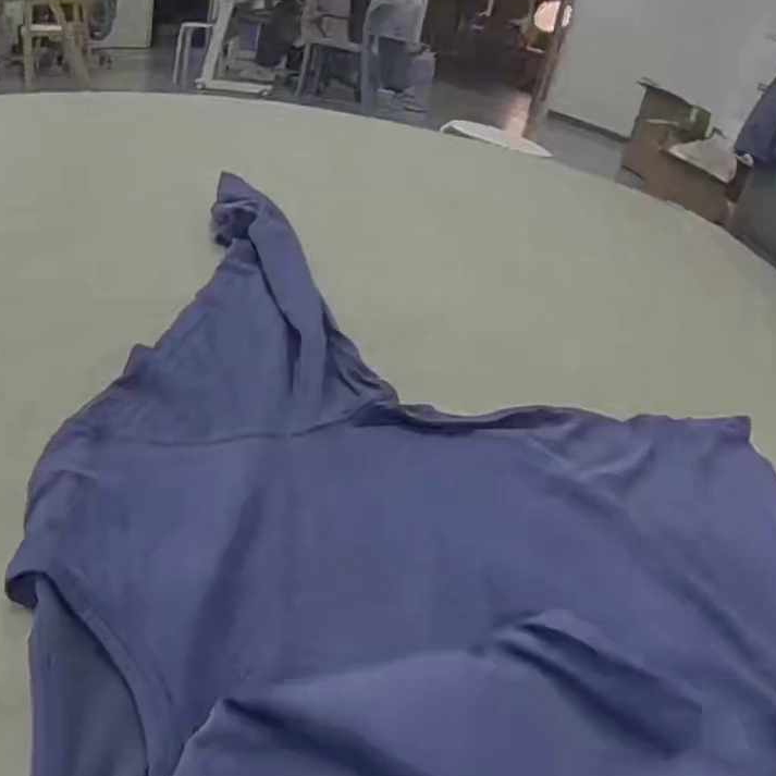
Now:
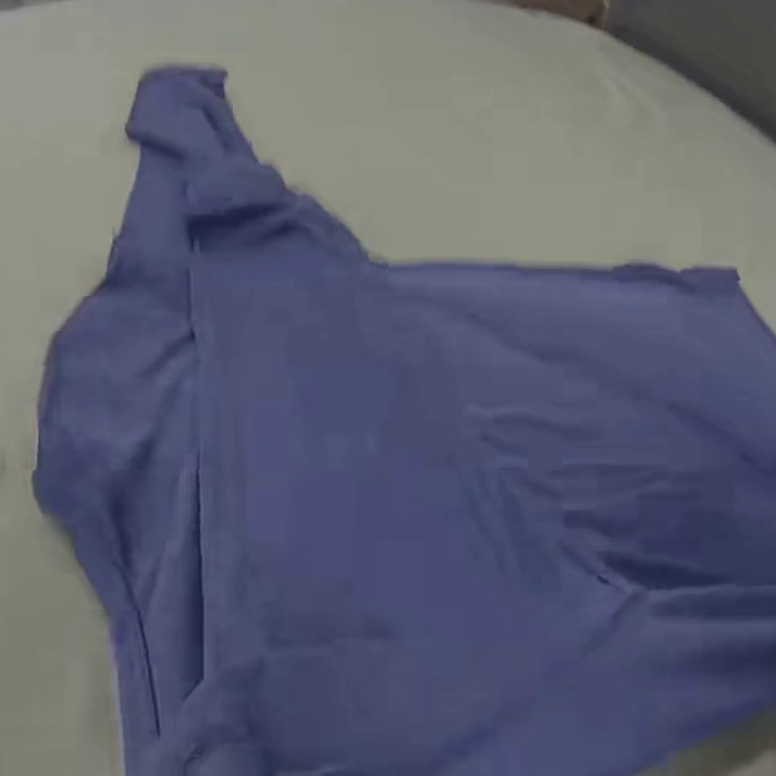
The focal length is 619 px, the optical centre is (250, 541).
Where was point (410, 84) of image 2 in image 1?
[526, 239]
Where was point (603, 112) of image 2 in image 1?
[696, 296]
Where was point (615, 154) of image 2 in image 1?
[701, 334]
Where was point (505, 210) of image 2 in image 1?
[595, 362]
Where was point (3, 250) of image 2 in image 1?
[137, 291]
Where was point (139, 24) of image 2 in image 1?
[290, 134]
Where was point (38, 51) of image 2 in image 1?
[195, 135]
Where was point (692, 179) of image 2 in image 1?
[769, 368]
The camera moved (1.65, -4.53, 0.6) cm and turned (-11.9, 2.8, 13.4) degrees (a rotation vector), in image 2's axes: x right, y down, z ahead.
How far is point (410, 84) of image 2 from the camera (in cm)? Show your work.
In image 1: (526, 239)
Lens distortion: too large to triangulate
Depth ≈ 59.6 cm
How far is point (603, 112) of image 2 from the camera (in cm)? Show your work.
In image 1: (696, 296)
Lens distortion: too large to triangulate
Depth ≈ 62.5 cm
